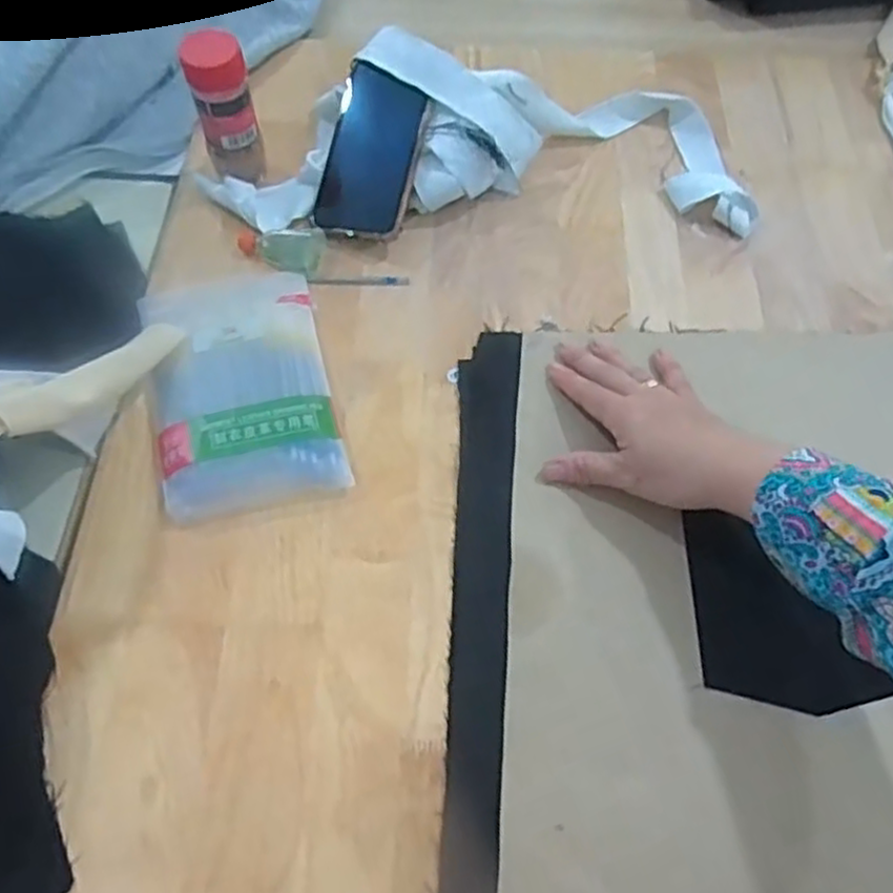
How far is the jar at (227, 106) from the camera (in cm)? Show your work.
Edges: (203, 29), (252, 183)
Actual size ≈ 11.8 cm
Size in the image = √((252 − 203)² + (183 − 29)²) = 162 px
Focal length ≈ 750 px
Distance from the camera = focal length × actual size / size in the image = 750 × 11.8 / 162 = 54.6 cm
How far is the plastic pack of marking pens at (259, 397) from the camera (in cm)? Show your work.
Edges: (214, 282), (262, 505)
Actual size ≈ 15.1 cm
Size in the image = √((262 − 214)² + (505 − 282)²) = 228 px
Distance from the camera = focal length × actual size / size in the image = 750 × 15.1 / 228 = 49.7 cm
